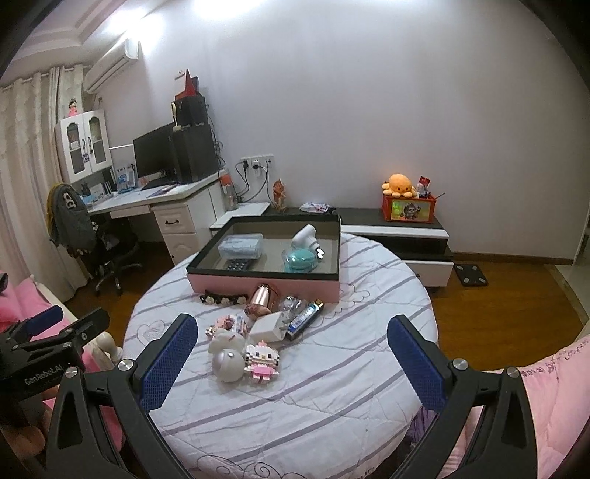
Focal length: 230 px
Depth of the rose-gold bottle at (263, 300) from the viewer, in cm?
34cm

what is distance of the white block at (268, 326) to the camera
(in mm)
298mm

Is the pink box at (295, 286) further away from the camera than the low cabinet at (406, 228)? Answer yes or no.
no

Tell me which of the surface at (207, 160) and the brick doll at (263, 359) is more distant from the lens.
the surface at (207, 160)

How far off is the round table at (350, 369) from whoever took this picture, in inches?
10in

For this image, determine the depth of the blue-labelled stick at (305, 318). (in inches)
13in

